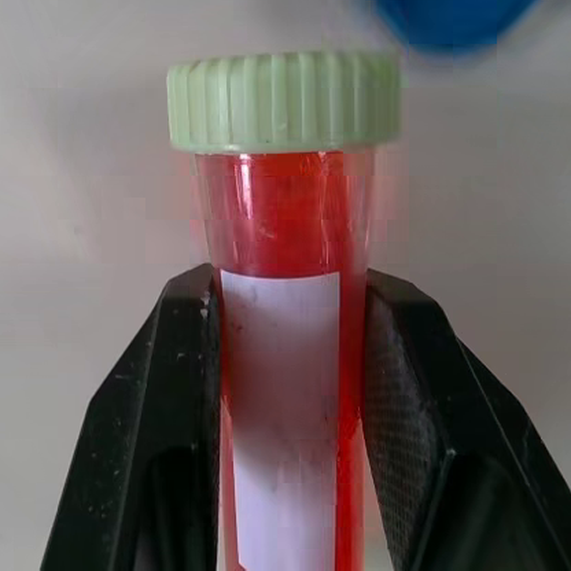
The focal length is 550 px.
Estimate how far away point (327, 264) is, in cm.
8.2
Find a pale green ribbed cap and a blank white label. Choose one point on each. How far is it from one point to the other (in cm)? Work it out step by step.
Pale green ribbed cap: at (305, 100), depth ≈ 7.3 cm
Blank white label: at (280, 320), depth ≈ 8.2 cm
Offset in the image plane ≈ 3.1 cm
Depth offset = 8.2 - 7.3 = 0.9 cm
Straight-line distance = √(offset in the image plane² + depth offset²) = √(3.1² + 0.9²) = 3.2 cm
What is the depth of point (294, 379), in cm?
8.4
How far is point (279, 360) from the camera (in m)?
0.084
